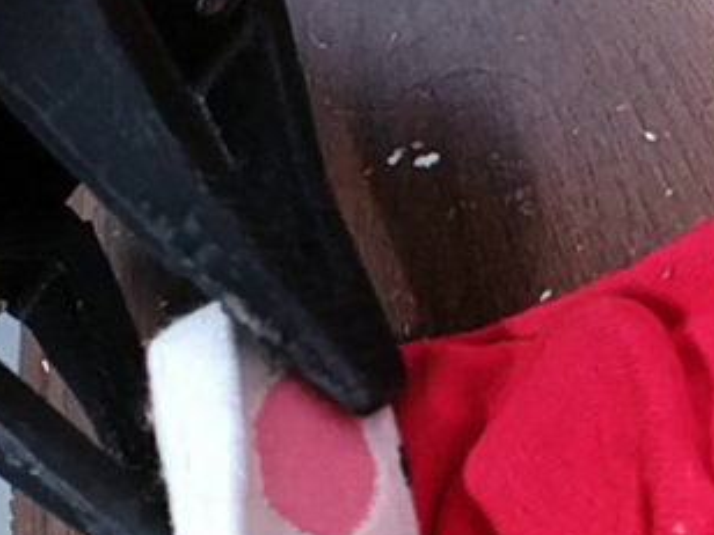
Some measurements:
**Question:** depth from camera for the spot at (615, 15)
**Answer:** Approx. 12 cm.

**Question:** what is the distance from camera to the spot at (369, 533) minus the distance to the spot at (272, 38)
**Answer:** Approx. -3 cm.

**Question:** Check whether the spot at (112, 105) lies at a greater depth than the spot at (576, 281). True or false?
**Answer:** False.

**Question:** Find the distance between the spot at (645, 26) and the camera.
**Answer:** Approx. 11 cm.

